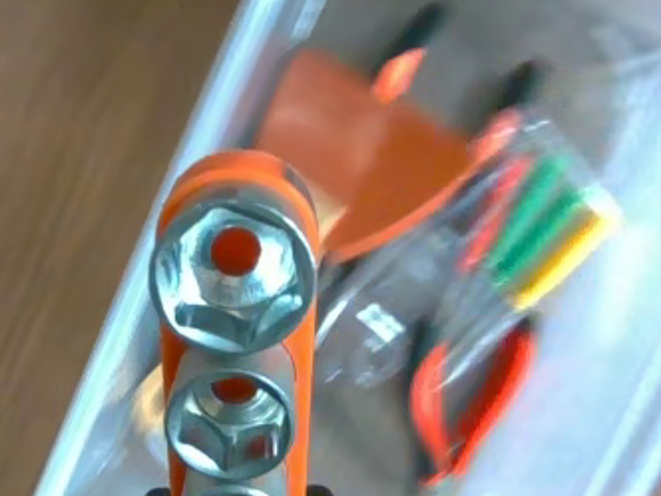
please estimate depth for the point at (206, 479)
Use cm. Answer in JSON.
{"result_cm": 7.0}
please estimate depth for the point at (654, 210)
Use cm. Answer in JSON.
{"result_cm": 32.9}
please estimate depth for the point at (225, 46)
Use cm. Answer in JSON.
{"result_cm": 30.5}
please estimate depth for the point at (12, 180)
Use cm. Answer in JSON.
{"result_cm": 29.4}
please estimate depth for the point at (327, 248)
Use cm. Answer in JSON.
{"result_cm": 27.5}
